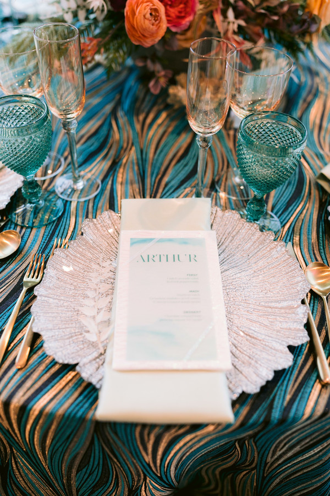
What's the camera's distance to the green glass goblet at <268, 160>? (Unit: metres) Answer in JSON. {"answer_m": 0.741}
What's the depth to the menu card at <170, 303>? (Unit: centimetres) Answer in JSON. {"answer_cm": 65.7}
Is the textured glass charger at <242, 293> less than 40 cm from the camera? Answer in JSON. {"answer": false}
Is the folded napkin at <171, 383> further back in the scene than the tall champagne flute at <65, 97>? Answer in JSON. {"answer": false}
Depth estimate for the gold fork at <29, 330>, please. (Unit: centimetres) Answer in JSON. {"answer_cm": 66.7}
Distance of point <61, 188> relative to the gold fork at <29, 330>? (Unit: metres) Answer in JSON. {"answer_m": 0.287}
